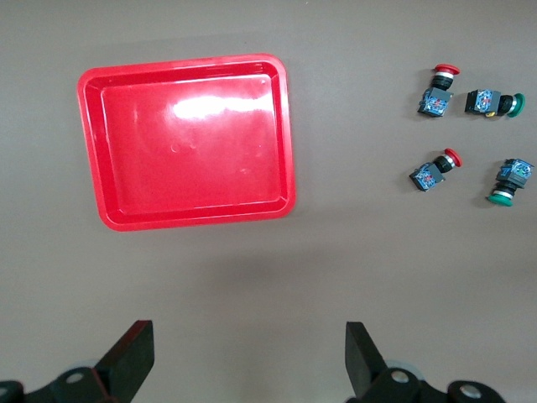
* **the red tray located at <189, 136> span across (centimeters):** 33
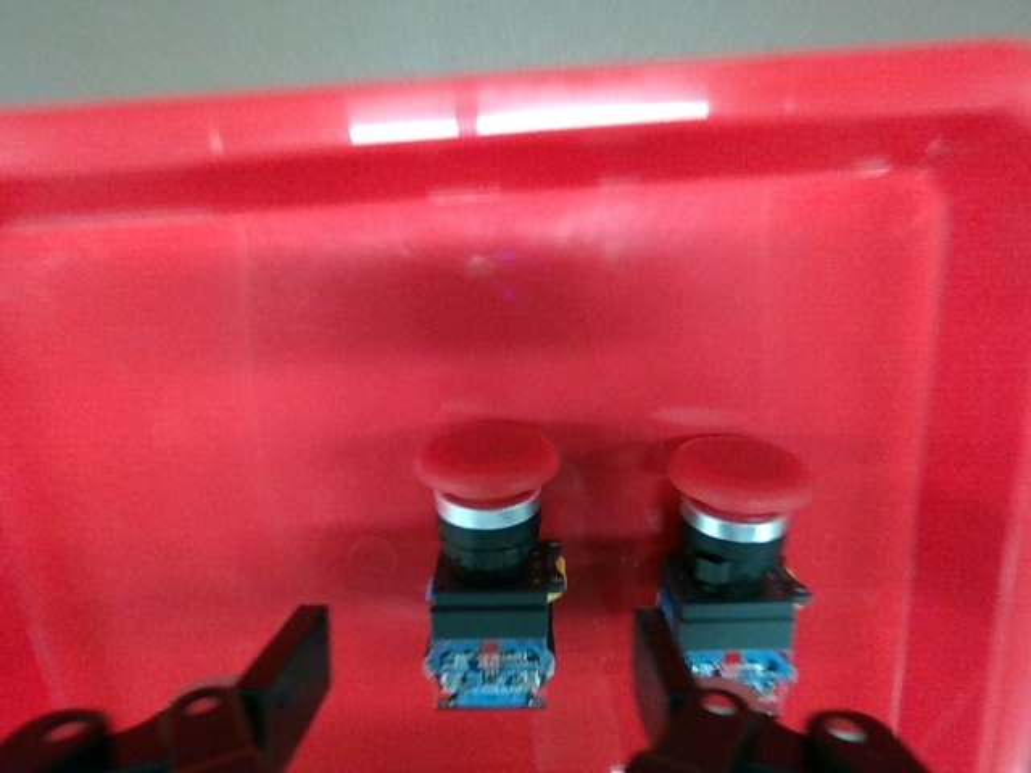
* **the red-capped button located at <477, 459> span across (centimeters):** 4
